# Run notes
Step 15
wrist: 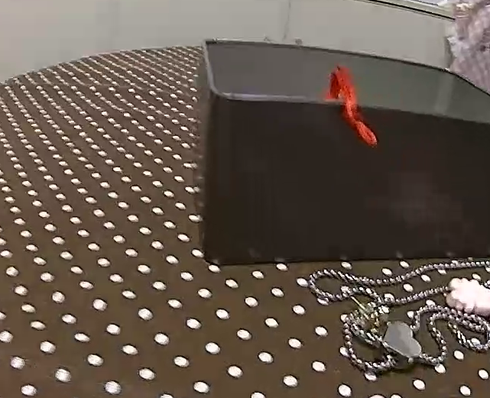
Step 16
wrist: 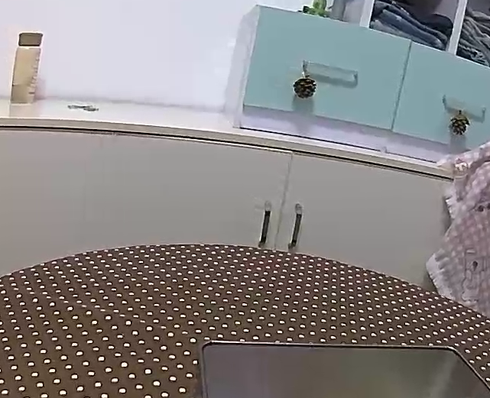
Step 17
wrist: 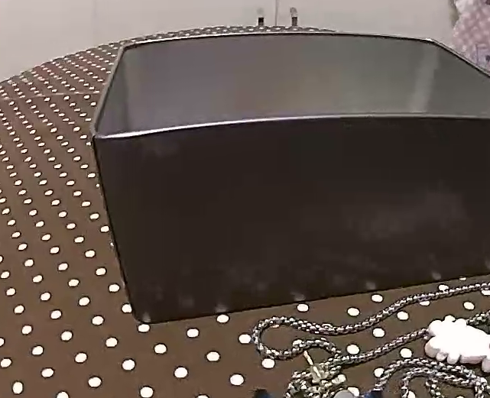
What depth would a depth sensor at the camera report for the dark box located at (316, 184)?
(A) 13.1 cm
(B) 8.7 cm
(A) 13.1 cm
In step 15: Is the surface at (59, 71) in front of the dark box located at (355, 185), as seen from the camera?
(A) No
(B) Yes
(A) No
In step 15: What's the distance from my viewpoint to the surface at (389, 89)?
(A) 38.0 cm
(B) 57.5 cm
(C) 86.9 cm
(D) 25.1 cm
(D) 25.1 cm
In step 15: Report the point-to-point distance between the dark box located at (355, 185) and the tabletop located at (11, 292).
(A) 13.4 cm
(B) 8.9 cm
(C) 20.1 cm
(A) 13.4 cm
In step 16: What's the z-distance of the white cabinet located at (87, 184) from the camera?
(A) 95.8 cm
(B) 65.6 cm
(A) 95.8 cm
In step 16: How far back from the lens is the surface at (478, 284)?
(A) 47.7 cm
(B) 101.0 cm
(B) 101.0 cm
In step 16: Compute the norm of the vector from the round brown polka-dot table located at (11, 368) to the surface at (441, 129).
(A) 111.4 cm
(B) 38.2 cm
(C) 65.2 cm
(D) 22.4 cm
(A) 111.4 cm
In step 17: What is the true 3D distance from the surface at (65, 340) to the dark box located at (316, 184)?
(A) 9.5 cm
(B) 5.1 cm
(A) 9.5 cm
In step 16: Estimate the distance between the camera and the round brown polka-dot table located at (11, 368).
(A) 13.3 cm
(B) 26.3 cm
(B) 26.3 cm
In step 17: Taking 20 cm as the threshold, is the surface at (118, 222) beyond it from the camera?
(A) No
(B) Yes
(A) No
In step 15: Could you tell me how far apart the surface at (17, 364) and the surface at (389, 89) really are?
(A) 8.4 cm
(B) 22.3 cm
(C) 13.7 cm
(B) 22.3 cm
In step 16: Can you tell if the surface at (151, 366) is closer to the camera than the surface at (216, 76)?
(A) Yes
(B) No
(A) Yes
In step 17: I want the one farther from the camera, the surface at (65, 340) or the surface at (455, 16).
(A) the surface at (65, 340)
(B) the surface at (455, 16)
(B) the surface at (455, 16)
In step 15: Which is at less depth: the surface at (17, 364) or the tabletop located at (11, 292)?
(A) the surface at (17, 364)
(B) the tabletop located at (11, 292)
(A) the surface at (17, 364)
